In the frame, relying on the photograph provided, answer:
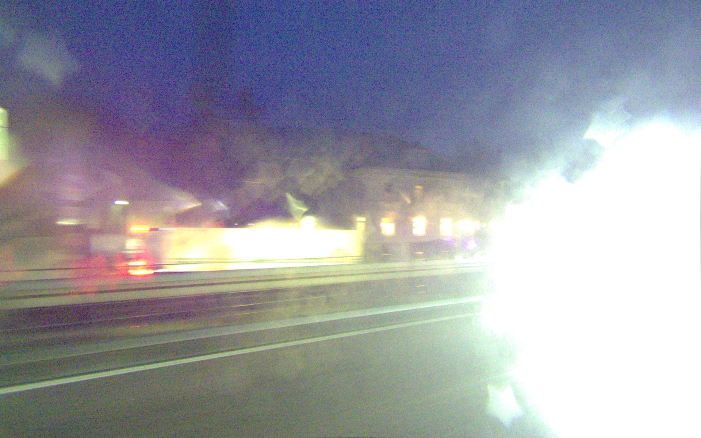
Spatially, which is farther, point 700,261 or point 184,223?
point 184,223

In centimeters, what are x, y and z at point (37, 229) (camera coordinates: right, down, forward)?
(-1971, 45, 2247)

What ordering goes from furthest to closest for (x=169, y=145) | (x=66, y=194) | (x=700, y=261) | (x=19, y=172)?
(x=169, y=145)
(x=66, y=194)
(x=19, y=172)
(x=700, y=261)

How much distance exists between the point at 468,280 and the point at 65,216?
26.7 m

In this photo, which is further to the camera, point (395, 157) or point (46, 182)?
point (395, 157)

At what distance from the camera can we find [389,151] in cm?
4461

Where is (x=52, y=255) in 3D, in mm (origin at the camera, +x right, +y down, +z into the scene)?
(-19137, 2083, 22837)

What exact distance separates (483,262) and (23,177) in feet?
89.9

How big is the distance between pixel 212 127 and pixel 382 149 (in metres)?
35.6

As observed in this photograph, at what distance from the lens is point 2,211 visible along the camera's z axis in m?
21.7

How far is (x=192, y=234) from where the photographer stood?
81.3ft

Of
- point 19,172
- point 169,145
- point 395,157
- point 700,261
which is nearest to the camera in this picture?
point 700,261

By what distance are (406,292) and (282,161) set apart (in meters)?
19.8

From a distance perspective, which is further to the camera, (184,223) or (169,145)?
(169,145)

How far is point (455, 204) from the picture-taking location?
4664 cm

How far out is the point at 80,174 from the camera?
90.0ft

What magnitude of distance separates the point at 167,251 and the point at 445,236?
107 ft

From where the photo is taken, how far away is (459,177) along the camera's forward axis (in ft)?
154

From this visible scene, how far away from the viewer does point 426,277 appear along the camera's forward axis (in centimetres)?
726

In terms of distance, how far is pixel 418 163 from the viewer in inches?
1724

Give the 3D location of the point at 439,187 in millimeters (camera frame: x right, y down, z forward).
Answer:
(10940, -4158, 45439)

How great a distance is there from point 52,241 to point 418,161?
35552 millimetres

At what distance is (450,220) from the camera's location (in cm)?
4652
